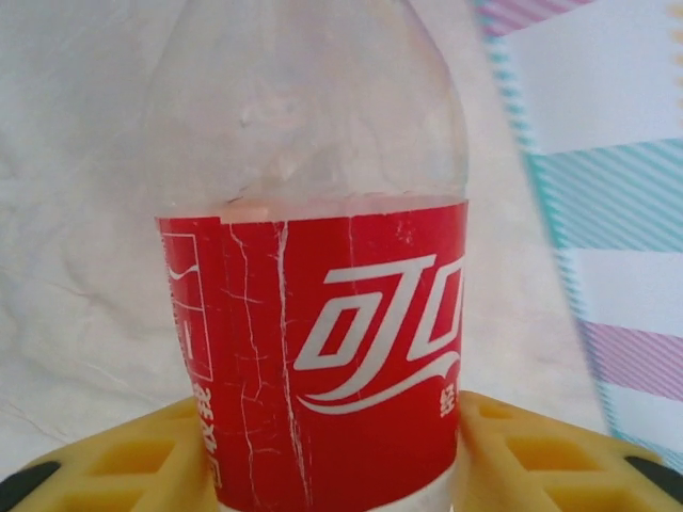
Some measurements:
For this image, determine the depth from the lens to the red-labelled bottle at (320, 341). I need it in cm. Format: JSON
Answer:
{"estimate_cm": 5.9}
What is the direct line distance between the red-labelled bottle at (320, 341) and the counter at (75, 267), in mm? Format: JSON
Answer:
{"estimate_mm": 105}
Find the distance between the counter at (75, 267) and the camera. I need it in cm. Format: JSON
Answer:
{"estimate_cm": 12.8}
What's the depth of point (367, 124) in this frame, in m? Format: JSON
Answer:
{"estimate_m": 0.185}
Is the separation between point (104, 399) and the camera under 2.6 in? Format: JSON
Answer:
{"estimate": false}
